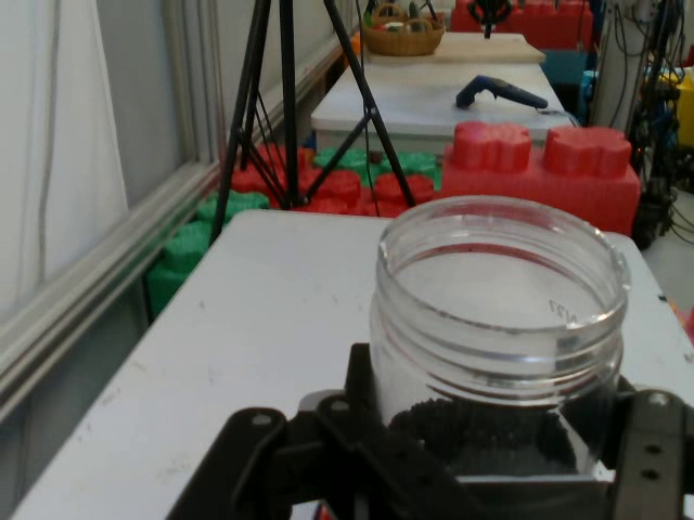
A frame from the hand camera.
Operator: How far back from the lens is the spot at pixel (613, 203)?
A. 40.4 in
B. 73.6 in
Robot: A
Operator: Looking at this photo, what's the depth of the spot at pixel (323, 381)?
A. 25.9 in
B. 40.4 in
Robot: A
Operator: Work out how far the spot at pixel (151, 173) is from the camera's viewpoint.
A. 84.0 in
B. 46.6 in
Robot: B
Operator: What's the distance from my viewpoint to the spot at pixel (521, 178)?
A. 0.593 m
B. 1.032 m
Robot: B
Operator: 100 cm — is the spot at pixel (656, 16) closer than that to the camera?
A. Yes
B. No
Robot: B
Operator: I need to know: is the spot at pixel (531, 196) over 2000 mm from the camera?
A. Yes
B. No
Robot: B
